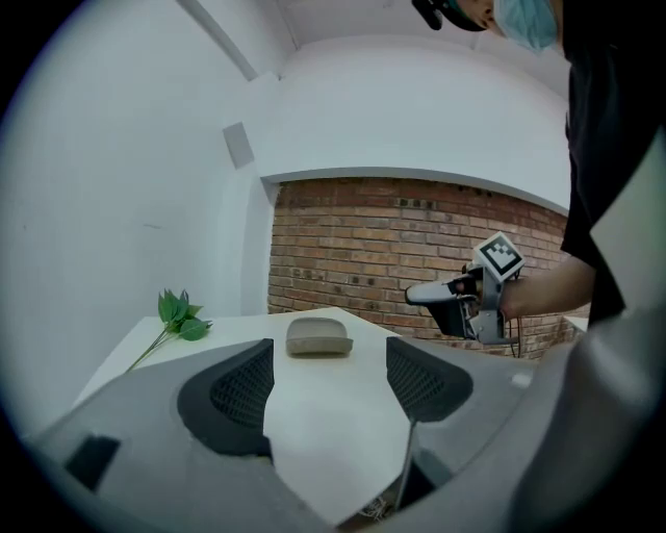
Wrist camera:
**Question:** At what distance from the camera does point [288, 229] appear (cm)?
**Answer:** 86.4 centimeters.

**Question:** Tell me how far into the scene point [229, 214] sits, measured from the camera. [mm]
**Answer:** 718 millimeters.

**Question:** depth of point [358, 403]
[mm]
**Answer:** 218 millimeters.

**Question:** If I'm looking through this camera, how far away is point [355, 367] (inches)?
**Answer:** 12.6 inches.

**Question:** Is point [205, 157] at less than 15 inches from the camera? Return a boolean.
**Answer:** False

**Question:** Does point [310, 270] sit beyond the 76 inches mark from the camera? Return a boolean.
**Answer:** False

